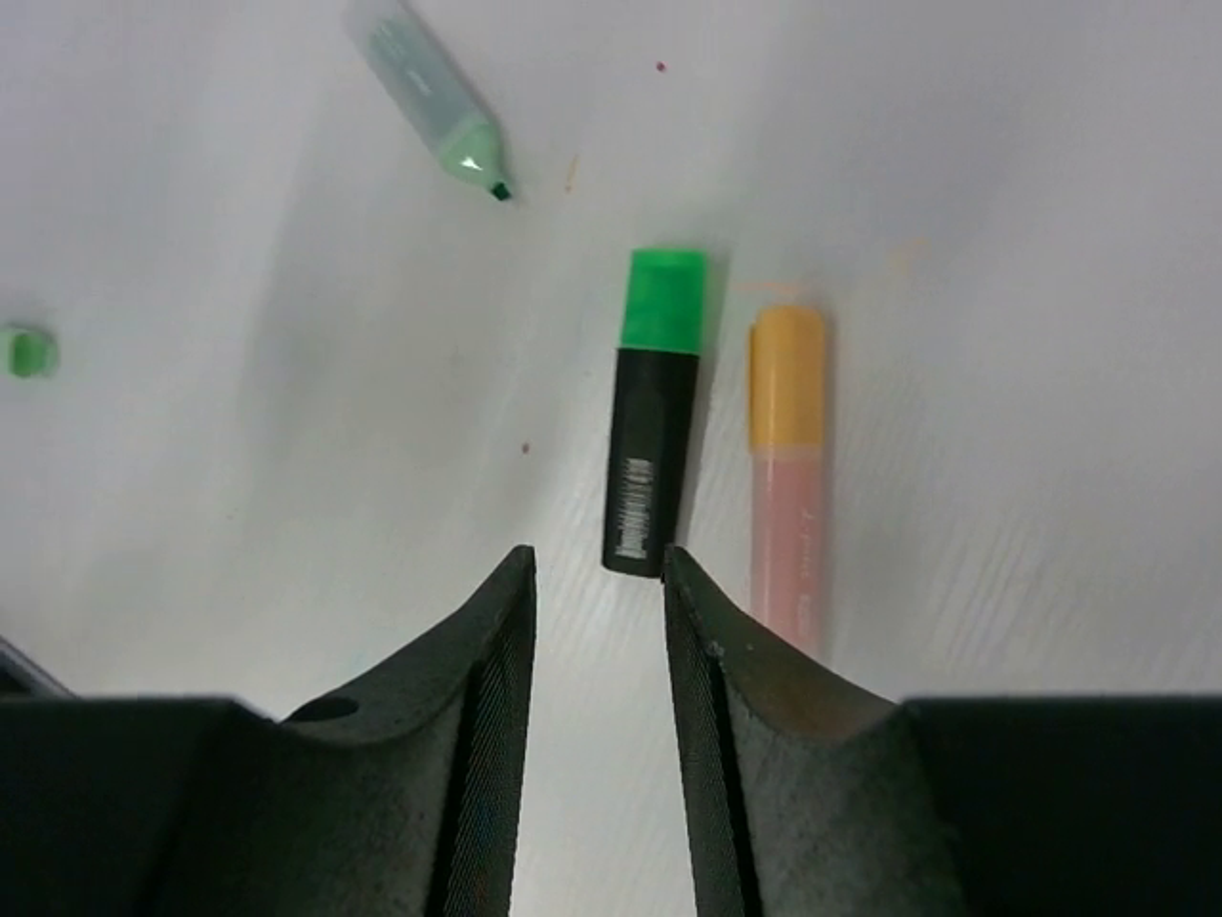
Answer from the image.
(1) To place a cup beside the pale green pen at pixel (422, 81) on the side away from the translucent orange-pink highlighter pen at pixel (787, 352), should it go right or left of the pale green pen at pixel (422, 81) in the image?
Solution: left
(2) Which side of the pale green pen at pixel (422, 81), right or left as the camera sees it, would you poke so that it slides closer to the translucent orange-pink highlighter pen at pixel (787, 352)?
Solution: left
